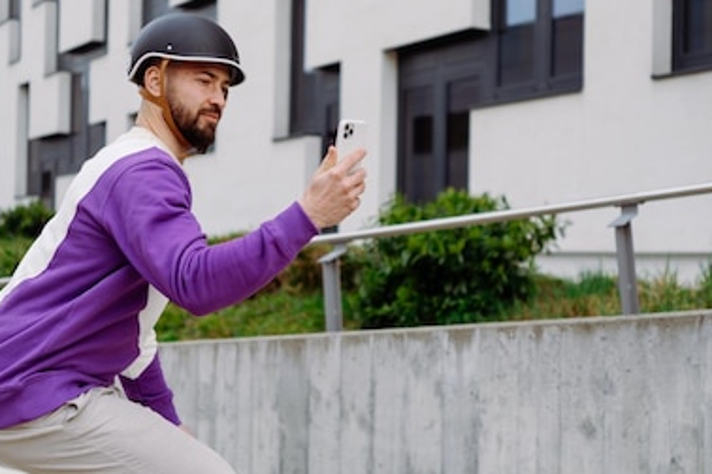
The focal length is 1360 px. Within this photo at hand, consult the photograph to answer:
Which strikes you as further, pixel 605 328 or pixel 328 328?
pixel 328 328

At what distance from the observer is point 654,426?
6236 millimetres

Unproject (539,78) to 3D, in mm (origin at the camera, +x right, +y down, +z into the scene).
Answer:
(1973, -1710, 14590)

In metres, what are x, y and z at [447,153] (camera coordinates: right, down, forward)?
(1.08, -0.99, 16.07)

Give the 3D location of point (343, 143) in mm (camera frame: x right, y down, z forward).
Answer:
(-32, -243, 3545)

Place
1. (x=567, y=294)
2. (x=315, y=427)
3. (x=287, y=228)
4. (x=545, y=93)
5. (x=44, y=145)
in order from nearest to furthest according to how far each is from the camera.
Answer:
(x=287, y=228) < (x=315, y=427) < (x=567, y=294) < (x=545, y=93) < (x=44, y=145)

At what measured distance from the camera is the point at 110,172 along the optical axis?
140 inches

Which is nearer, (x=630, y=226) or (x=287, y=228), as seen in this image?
(x=287, y=228)

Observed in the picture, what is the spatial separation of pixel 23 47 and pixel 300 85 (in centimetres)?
1315

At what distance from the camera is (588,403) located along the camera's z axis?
6.57 metres

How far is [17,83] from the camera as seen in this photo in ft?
102

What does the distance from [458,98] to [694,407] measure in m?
10.2

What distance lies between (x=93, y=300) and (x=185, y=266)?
0.39m

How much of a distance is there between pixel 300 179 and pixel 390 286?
8.14 meters

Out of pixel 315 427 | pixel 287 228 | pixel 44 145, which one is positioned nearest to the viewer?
pixel 287 228

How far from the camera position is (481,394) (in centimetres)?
717

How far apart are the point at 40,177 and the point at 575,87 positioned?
61.6 ft

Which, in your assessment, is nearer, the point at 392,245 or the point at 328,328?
the point at 328,328

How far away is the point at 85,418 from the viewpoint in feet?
11.9

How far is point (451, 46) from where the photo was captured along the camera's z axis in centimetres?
1606

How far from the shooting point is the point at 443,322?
10155 millimetres

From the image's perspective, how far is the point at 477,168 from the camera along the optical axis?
48.3 feet

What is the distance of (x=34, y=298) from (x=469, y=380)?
395cm
